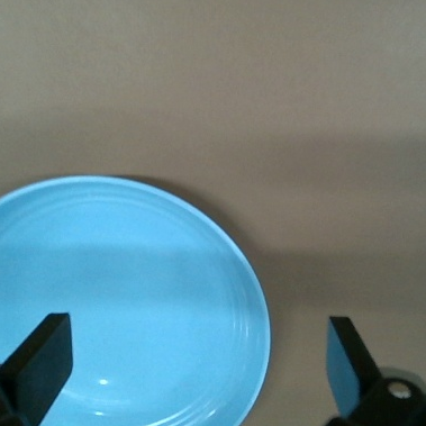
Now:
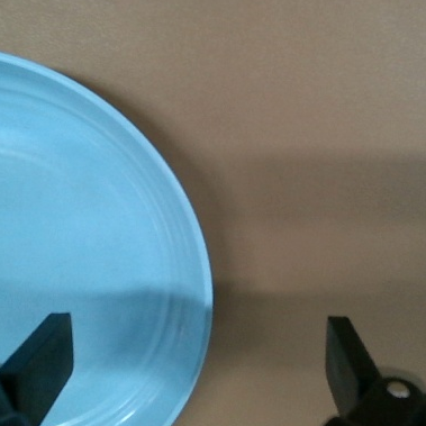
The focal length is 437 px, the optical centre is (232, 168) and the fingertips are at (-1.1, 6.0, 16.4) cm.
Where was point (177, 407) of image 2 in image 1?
[251, 403]
